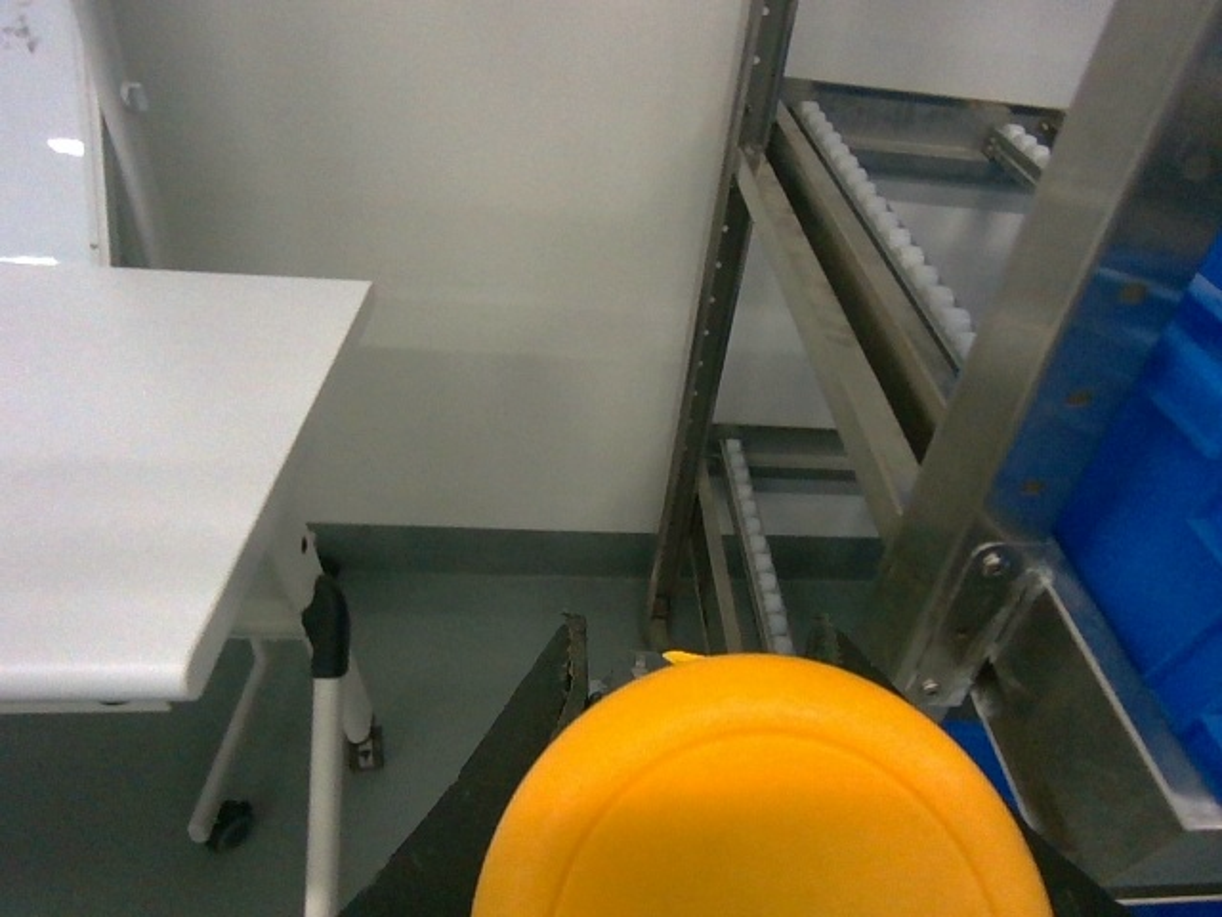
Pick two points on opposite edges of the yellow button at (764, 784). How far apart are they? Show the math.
Real size ≈ 4.2 cm
Edges: (520, 784), (990, 784)
Size in pixels = 990 − 520 = 470 px
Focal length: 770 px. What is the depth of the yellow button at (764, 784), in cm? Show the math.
Distance = focal length × real size ÷ size in pixels = 770 × 4.2 ÷ 470 = 6.9 cm
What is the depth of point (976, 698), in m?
0.455
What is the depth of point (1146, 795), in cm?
32.7
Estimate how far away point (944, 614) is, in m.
0.419
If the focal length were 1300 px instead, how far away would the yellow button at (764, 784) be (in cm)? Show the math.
Distance = focal length × real size ÷ size in pixels = 1300 × 4.2 ÷ 470 = 11.6 cm
